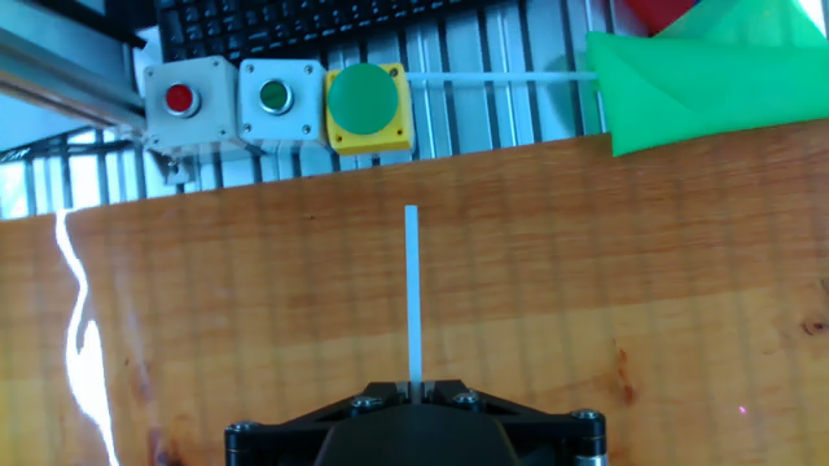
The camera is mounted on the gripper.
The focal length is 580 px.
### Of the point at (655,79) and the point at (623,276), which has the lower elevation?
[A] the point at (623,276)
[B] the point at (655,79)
[A] the point at (623,276)

